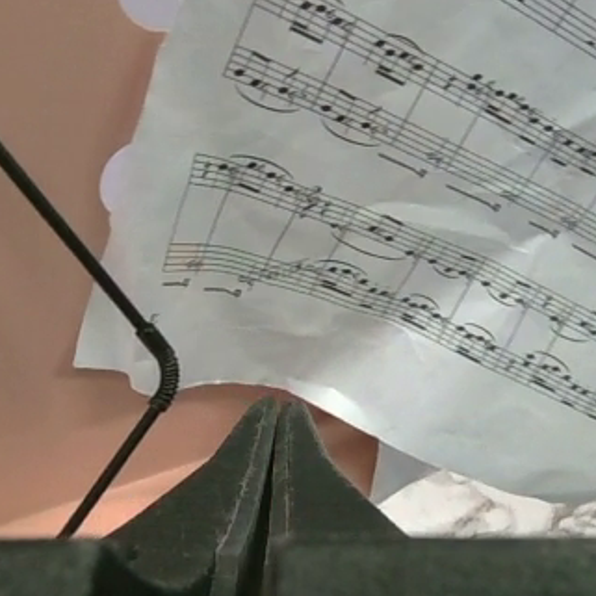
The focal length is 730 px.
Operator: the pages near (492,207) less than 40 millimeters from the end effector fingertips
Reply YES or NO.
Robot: NO
